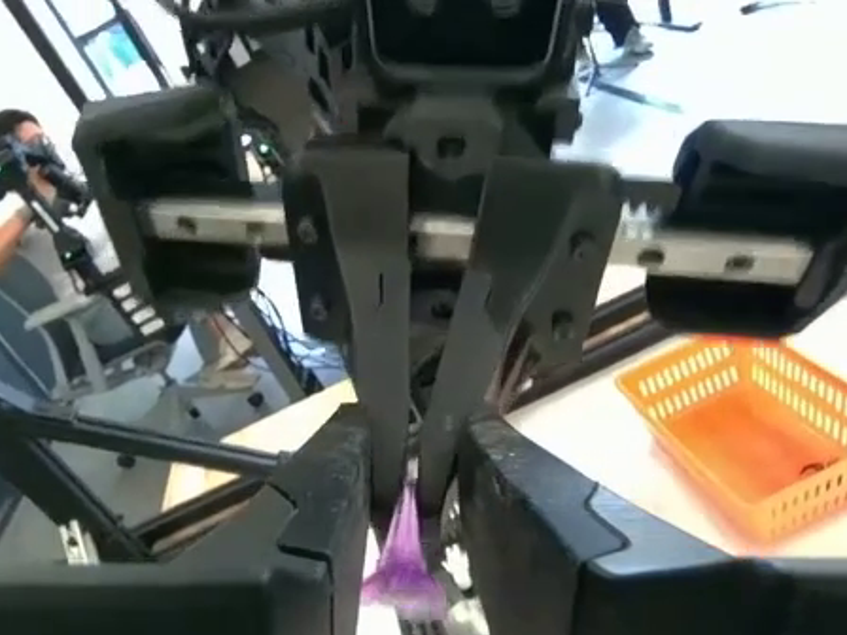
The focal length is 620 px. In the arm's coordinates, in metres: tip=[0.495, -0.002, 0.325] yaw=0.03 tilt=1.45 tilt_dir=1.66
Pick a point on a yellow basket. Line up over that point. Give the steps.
Yellow basket: pixel (783, 443)
Spot straight below the gripper: (427, 444)
Error right in the picture: about 0.168 m
Error up in the picture: about 0.262 m
Picture right, in the arm's axes = (cos(yaw), sin(yaw)) = (cos(0.03), sin(0.03)) = (1.000, 0.030)
Picture up, in the arm's axes = (-sin(yaw), cos(yaw)) = (-0.030, 1.000)
Move = error right * picture right + error up * picture up = 0.168 * (1.000, 0.030) + 0.262 * (-0.030, 1.000) = (0.160, 0.267) m
Goal = tip + move = (0.495, -0.002) + (0.160, 0.267) = (0.655, 0.265) m
Length of the move = sqrt(0.160^2 + 0.267^2) = 0.311 m
Lined up before the move (within 0.02 m)? 0.311 >= 0.02, so no
